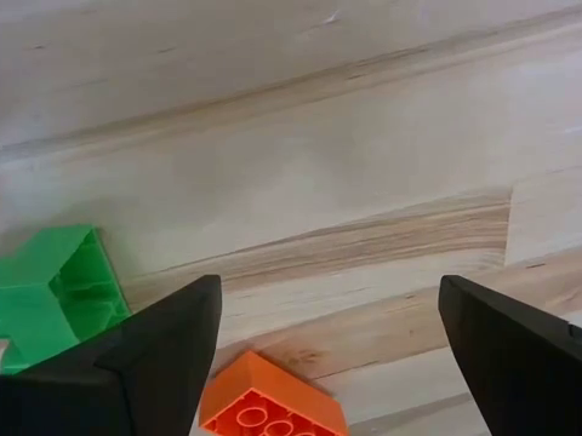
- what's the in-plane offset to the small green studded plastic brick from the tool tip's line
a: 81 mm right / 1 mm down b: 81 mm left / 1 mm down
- b
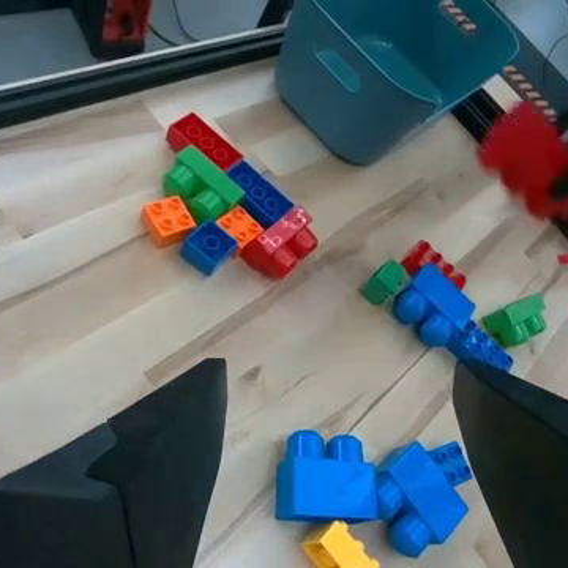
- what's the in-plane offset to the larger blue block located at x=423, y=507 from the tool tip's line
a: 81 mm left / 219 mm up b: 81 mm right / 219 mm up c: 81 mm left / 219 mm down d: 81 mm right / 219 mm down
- d
